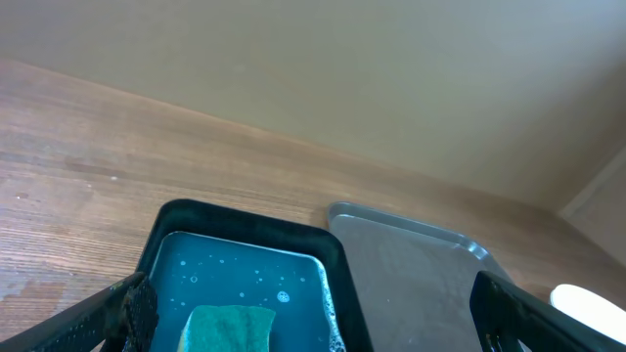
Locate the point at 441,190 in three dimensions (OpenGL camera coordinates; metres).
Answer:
(0.290, -0.030, -0.720)

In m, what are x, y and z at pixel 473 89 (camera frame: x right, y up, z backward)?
(0.333, 0.182, -0.658)

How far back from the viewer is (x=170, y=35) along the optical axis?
0.504 metres

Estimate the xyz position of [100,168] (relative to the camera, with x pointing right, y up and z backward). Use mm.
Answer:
(-241, 9, -356)

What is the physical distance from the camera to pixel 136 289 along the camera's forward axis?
87 millimetres

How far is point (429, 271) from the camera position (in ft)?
1.429

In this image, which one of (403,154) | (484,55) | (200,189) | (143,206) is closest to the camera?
(143,206)

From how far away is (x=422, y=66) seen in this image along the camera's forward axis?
0.610 meters

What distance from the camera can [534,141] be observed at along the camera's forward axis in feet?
2.518

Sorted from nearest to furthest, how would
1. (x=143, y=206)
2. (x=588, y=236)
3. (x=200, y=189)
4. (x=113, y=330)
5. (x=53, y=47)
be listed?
(x=113, y=330) → (x=143, y=206) → (x=200, y=189) → (x=53, y=47) → (x=588, y=236)

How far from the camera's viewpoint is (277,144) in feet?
1.921

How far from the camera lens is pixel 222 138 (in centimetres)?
52.4

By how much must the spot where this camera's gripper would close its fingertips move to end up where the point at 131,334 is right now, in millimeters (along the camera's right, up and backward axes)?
(-48, -9, 11)

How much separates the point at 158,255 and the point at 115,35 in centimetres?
39.4

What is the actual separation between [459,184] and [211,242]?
674mm

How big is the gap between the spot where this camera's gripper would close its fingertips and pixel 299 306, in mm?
224

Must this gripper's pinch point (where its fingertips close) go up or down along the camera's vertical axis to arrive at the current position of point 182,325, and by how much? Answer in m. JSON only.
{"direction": "down", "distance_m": 0.081}

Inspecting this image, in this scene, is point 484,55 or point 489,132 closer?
point 484,55

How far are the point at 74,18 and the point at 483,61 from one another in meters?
0.711

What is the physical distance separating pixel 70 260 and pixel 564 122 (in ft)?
3.148

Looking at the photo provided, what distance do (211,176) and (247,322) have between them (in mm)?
235

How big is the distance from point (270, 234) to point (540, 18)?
2.139ft

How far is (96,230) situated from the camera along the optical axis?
0.288 metres

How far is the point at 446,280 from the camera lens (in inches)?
17.06

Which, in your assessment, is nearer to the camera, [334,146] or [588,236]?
[334,146]

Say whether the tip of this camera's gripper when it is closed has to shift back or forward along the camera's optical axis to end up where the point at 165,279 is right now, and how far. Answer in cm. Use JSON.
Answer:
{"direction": "forward", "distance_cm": 17.5}
